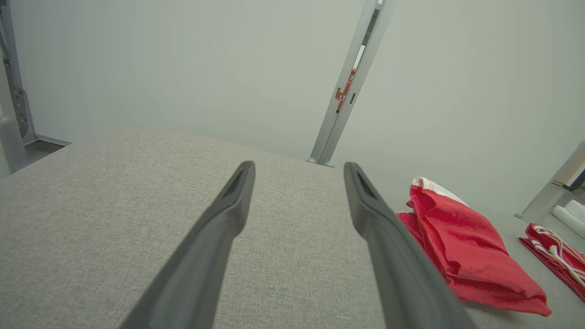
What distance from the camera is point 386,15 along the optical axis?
0.63 metres

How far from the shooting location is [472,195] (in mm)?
921

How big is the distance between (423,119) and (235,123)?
2.119 feet

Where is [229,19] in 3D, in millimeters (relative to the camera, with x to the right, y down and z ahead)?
(-185, -381, 618)

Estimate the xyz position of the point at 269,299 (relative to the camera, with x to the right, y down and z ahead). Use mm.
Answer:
(-24, 135, 205)

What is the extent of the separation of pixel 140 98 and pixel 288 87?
0.48m

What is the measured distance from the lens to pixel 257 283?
214 millimetres

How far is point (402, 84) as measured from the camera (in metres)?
0.72

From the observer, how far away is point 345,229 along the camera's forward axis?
314 millimetres

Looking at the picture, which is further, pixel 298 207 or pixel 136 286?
pixel 298 207

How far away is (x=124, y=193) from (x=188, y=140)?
0.18 m

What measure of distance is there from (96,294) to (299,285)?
17.5cm

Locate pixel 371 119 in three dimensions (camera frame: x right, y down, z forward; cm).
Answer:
(26.2, -12.2, 76.5)

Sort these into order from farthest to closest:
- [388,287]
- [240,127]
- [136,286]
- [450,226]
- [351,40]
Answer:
[240,127] → [351,40] → [450,226] → [136,286] → [388,287]

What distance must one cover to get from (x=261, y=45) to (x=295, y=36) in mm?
104

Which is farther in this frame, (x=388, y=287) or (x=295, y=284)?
(x=295, y=284)

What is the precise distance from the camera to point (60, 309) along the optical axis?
15.3cm

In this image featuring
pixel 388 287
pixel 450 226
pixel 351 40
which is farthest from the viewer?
pixel 351 40

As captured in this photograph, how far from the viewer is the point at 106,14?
0.59 m

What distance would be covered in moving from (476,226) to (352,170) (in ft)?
1.07

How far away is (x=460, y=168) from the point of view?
0.86 m

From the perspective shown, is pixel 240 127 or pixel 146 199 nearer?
pixel 146 199

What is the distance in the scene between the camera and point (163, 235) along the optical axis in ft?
0.76
